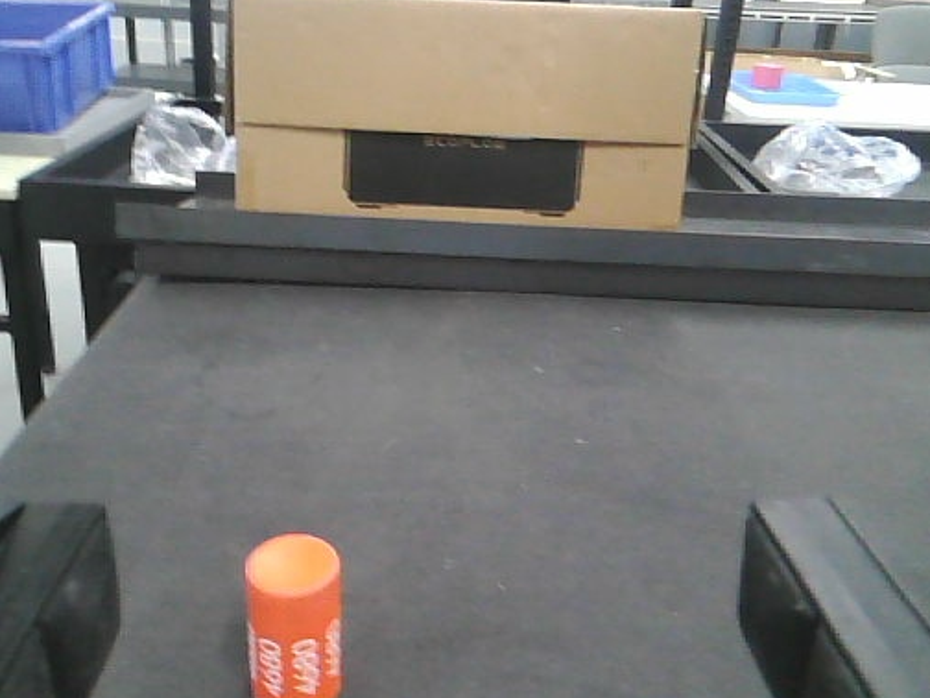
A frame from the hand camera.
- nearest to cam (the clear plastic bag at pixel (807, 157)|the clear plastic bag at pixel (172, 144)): The clear plastic bag at pixel (172, 144)
